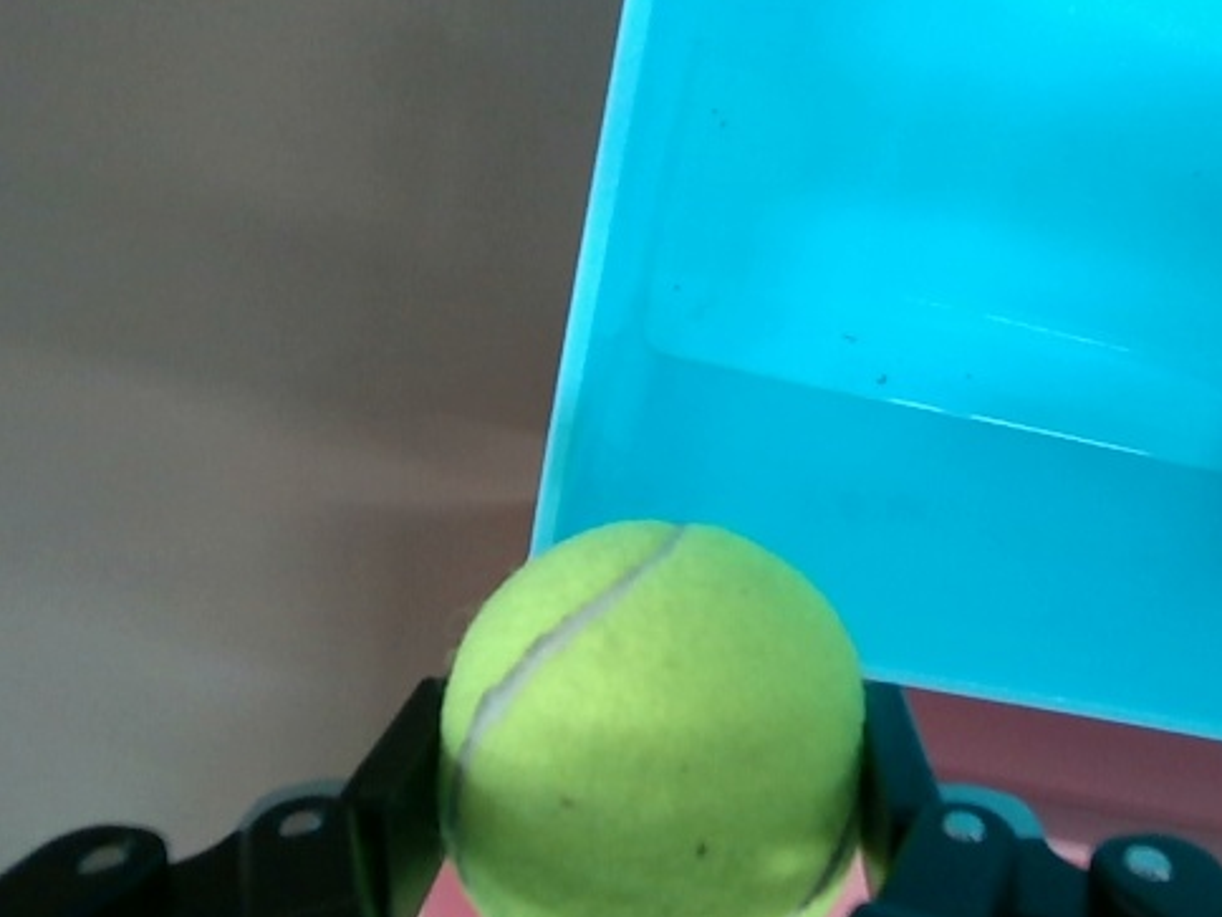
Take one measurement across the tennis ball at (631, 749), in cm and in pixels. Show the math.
Real size ≈ 5.6 cm
Edge pixels: (445, 749), (859, 749)
Size in pixels = 859 - 445 = 414 px
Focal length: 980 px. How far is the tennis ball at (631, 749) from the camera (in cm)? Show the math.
Distance = focal length * real size / size in pixels = 980 * 5.6 / 414 = 13.3 cm
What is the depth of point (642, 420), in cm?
26.3
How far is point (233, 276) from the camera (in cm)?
27.3
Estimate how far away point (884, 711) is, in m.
0.142
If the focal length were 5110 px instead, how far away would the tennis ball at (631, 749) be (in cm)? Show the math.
Distance = focal length * real size / size in pixels = 5110 * 5.6 / 414 = 69.1 cm
